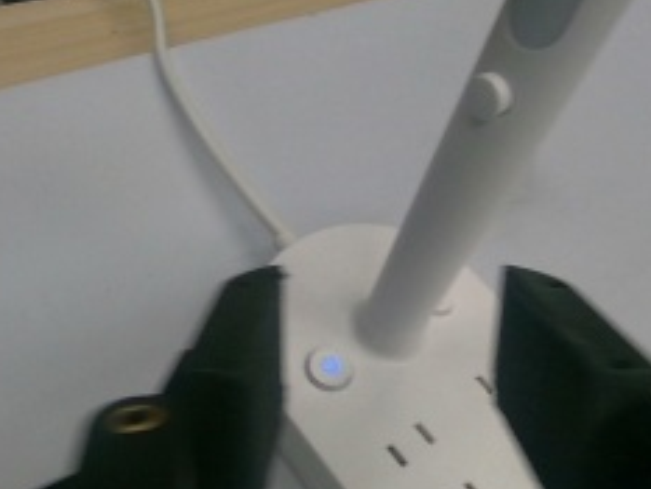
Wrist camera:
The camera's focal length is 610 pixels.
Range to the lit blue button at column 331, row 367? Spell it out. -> Twenty centimetres
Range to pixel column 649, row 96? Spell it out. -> Forty centimetres
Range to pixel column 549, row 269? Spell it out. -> Twenty-nine centimetres
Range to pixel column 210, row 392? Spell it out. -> Seven centimetres
